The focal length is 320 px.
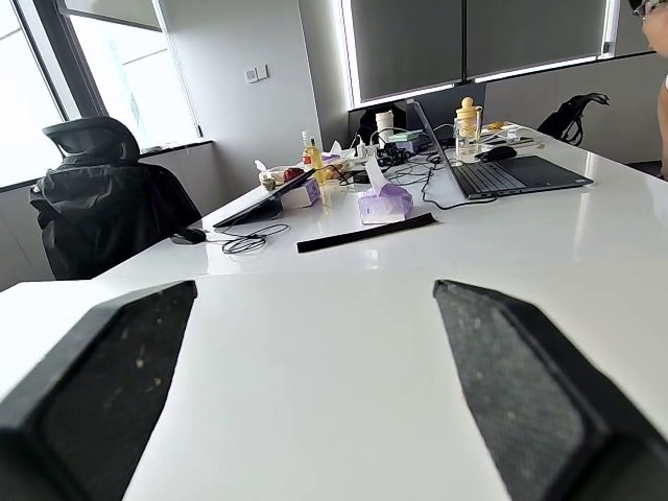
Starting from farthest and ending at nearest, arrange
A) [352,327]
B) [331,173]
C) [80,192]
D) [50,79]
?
1. [50,79]
2. [331,173]
3. [80,192]
4. [352,327]

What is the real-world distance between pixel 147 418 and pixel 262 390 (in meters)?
0.262

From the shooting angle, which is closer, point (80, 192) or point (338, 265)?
point (338, 265)

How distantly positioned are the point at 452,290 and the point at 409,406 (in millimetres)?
216

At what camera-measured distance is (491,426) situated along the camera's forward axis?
7.2 cm

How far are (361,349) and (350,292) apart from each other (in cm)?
12.5

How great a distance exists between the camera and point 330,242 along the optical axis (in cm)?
64.6

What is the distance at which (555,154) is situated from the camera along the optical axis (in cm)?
92.8

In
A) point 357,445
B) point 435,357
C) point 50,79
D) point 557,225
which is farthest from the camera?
point 50,79

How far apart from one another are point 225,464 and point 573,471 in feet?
0.884

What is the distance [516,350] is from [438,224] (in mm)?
609

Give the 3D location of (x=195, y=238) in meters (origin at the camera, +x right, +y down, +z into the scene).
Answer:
(-0.332, -0.082, 0.822)

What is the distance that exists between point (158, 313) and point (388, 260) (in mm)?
474

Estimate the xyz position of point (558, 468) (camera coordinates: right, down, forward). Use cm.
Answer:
(3.9, 3.3, 5.2)

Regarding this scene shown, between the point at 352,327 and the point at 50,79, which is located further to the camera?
the point at 50,79

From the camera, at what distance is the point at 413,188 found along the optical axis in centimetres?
90.3

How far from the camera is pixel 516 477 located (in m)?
0.063

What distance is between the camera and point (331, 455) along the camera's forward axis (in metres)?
0.247

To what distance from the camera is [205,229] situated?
3.066ft

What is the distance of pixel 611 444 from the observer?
1.73 inches

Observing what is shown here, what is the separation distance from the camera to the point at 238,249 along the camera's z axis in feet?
2.360

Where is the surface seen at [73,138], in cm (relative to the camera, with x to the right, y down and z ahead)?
(-72.0, -38.0, 91.1)

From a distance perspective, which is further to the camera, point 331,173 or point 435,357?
point 331,173
